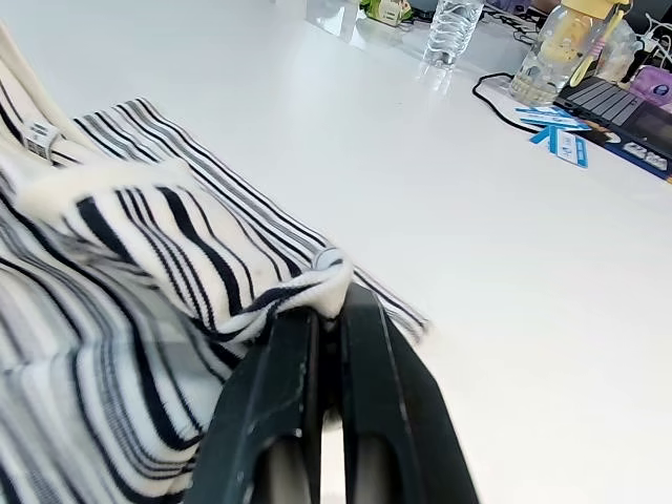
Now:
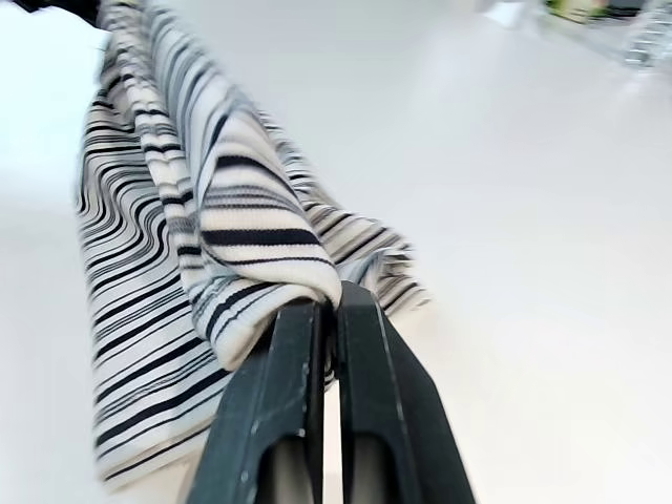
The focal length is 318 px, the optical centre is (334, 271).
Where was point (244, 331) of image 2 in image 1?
moved
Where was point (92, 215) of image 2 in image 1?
out of view
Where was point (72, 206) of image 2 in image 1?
out of view
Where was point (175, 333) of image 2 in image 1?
out of view
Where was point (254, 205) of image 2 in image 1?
moved
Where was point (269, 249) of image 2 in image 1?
moved
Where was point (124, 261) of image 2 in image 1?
out of view
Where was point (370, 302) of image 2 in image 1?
on the gripper
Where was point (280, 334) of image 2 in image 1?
on the gripper
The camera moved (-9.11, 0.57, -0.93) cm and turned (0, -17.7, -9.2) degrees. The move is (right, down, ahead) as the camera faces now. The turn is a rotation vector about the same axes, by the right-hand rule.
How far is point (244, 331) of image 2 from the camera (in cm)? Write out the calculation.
Same point in image 1: it moved, so can't triangulate
Estimated depth ≈ 7.3 cm
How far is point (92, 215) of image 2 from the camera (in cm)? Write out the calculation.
Same point in image 1: out of view, so can't triangulate
Estimated depth ≈ 20.3 cm
